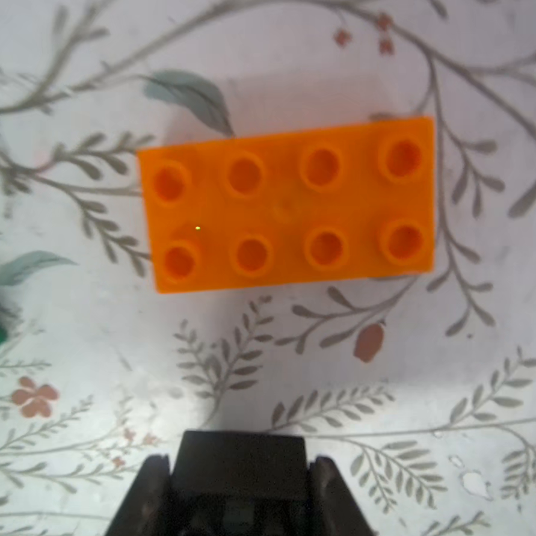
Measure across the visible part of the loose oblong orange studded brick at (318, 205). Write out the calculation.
Physical span ≈ 6.2 cm
Opposite edges: (146, 224), (434, 193)
Apparent span = √((434 - 146)² + (224 - 193)²) = 290 px
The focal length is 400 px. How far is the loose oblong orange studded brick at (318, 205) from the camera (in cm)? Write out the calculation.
Depth = focal length × physical span / apparent span = 400 × 6.2 / 290 = 8.6 cm
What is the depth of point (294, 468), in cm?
9.5
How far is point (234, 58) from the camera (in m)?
0.102
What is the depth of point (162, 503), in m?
0.082
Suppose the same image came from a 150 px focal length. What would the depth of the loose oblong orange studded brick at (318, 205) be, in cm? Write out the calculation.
Depth = focal length × physical span / apparent span = 150 × 6.2 / 290 = 3.2 cm
